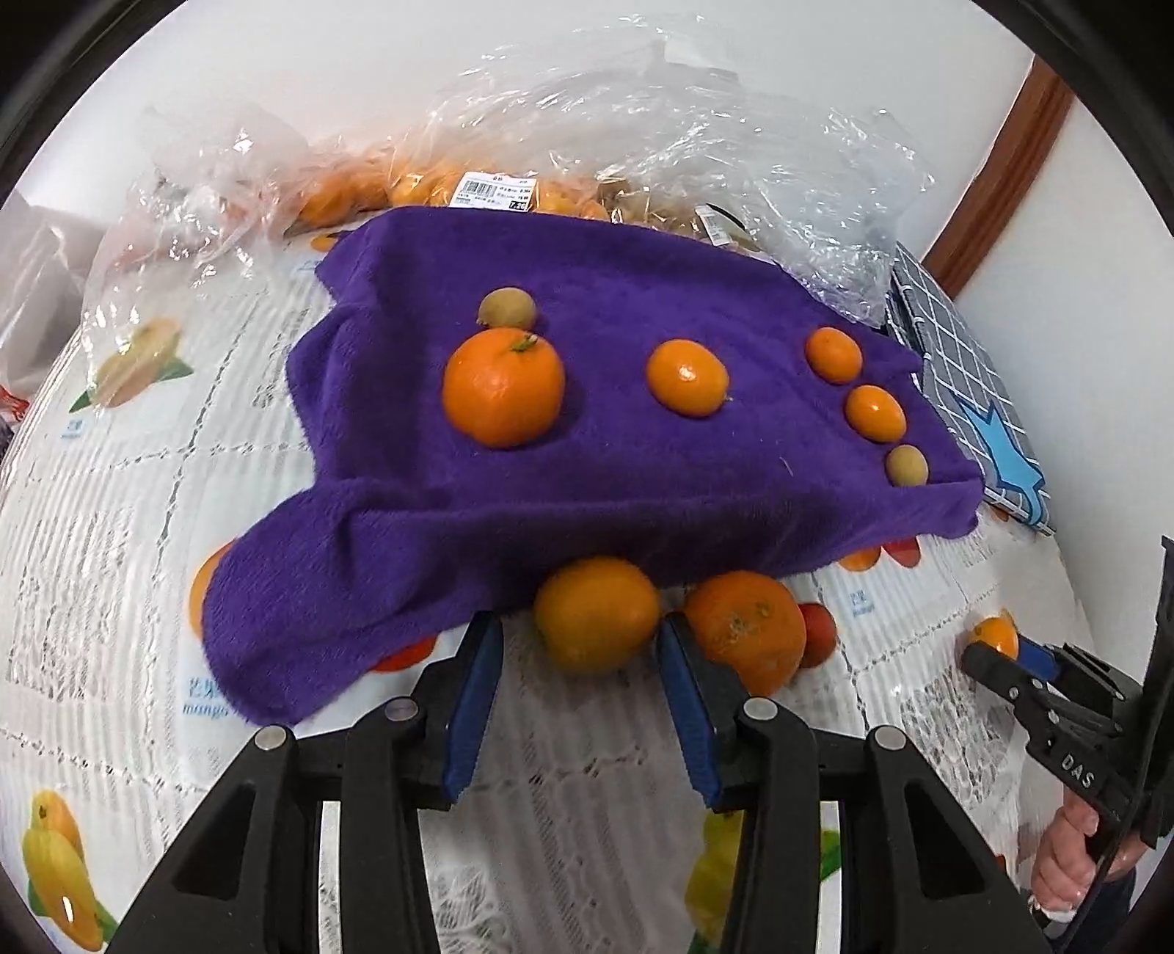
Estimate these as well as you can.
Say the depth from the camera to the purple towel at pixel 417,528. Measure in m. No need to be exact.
approximately 0.10 meters
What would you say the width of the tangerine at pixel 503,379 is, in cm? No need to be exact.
approximately 4 centimeters
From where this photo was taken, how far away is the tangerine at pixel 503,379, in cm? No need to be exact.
approximately 13 centimeters
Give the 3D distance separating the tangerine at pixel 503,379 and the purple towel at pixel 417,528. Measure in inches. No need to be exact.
approximately 2 inches
